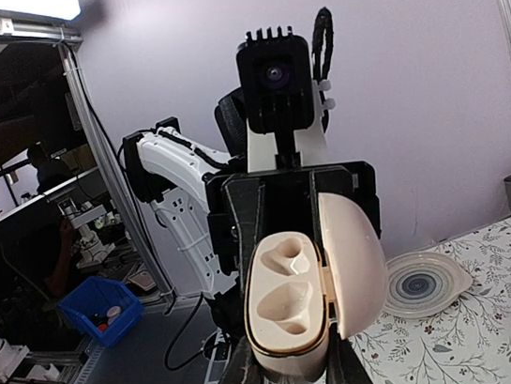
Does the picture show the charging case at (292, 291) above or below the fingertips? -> above
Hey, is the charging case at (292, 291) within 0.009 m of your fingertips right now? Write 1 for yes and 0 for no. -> 0
